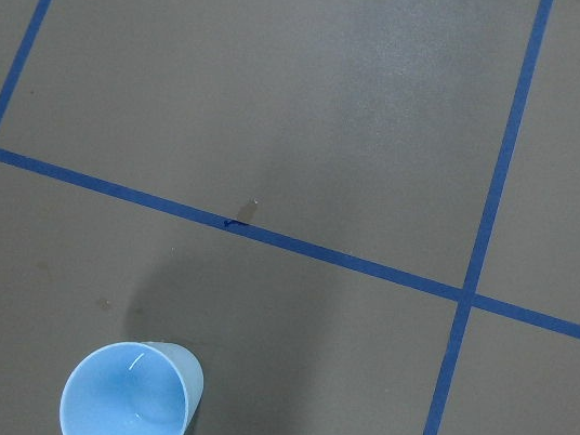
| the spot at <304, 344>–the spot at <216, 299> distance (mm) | 74 |
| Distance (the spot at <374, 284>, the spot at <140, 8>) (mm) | 294 |
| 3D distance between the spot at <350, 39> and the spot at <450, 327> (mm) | 238 |
